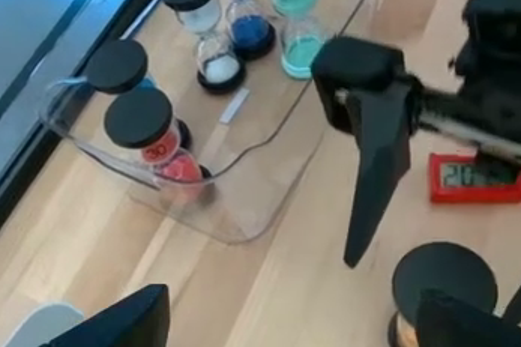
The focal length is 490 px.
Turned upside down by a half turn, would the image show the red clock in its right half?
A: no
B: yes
A
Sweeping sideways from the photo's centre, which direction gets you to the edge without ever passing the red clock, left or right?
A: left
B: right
A
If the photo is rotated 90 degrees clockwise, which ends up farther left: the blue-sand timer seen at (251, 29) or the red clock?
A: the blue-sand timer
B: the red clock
B
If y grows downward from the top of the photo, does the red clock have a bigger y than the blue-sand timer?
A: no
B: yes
B
